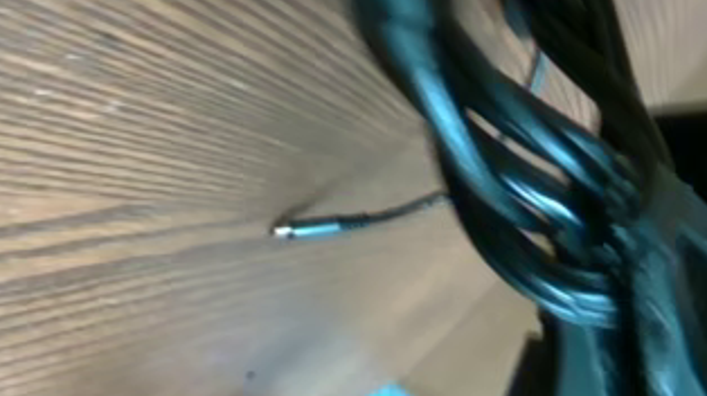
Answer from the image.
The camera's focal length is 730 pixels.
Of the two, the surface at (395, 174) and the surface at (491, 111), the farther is the surface at (395, 174).
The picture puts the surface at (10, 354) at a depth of 0.219 meters.
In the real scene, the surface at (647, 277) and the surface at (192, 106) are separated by 0.122 meters, point to point.
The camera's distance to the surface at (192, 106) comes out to 0.200 meters.
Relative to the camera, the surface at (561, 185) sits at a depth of 0.144 meters.
